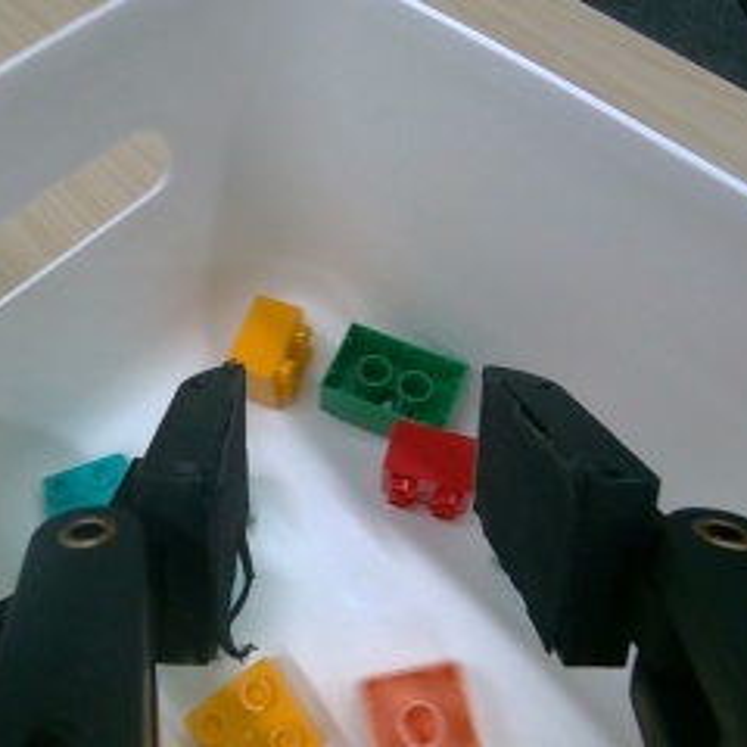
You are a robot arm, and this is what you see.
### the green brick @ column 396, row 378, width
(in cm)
~4.7 cm

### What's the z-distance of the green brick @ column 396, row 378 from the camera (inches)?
~10.0 in

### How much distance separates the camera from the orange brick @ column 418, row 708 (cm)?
~21.6 cm

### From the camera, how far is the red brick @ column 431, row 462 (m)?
~0.227 m

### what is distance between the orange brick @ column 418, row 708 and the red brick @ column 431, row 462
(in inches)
~3.1 in

